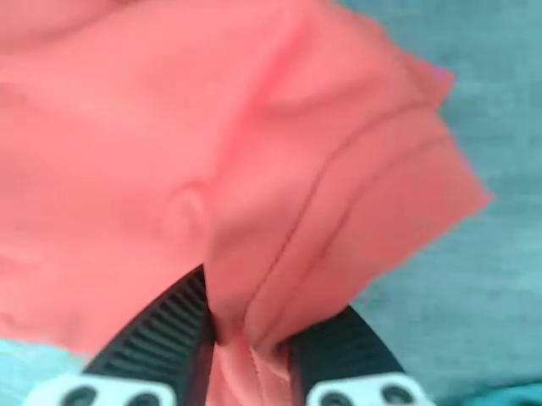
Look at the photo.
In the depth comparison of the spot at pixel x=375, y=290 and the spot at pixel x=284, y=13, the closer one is the spot at pixel x=284, y=13.
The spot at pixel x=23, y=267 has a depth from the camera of 15.8 cm.
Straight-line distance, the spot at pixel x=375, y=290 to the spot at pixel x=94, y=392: 12.0 cm.
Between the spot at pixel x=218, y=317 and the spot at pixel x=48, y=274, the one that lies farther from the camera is the spot at pixel x=48, y=274.
